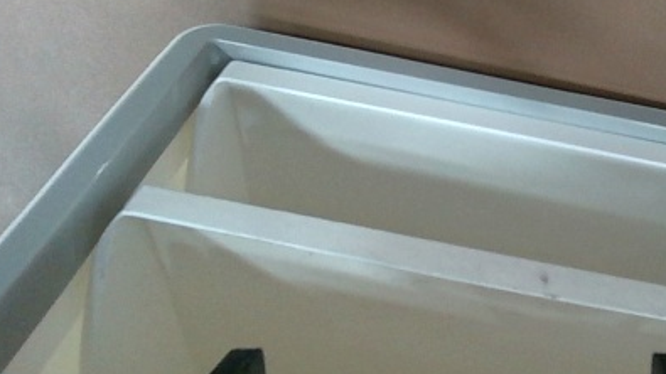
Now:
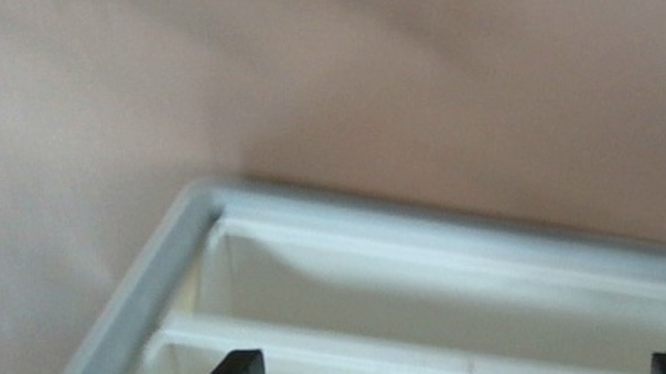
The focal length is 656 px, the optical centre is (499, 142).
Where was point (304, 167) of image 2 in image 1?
[331, 10]
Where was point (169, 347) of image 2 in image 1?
[142, 227]
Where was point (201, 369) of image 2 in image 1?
[186, 260]
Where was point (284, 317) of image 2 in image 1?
[309, 203]
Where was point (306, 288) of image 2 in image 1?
[334, 168]
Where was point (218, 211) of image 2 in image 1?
[220, 64]
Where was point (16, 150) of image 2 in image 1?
out of view
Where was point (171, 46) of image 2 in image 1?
out of view
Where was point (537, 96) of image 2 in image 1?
out of view
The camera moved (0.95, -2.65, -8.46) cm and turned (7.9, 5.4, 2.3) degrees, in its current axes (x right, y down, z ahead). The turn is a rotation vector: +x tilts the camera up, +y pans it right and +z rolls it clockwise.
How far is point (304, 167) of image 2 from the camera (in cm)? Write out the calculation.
In image 1: (331, 10)
Lens distortion: small
Without the rotation = (331, 10) rotated by (-7.9, -5.4, -2.3) degrees = (263, 108)
Disparity in y = 108 - 167 = -59 px
Pixels from centre = 108 - 142 = -34 px
Depth = (focal length * move down - pixels from centre * move ahead) / disparity = (656 * (-2.65) - (-34) * (-8.46)) / (-59) = (-1738.4 - 287.64) / (-59) = -2026.04 / (-59) = 34.3 cm
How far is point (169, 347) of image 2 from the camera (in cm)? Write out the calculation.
In image 1: (142, 227)
Lens distortion: small
Without the rotation = (142, 227) rotated by (-7.9, -5.4, -2.3) degrees = (50, 346)
Disparity in x = 50 - 169 = -119 px
Pixels from centre = 50 - 499 = -449 px
Depth = (focal length * move right - pixels from centre * move ahead) / disparity = (656 * 0.95 - (-449) * (-8.46)) / (-119) = (623.2 - 3798.54) / (-119) = -3175.34 / (-119) = 26.7 cm
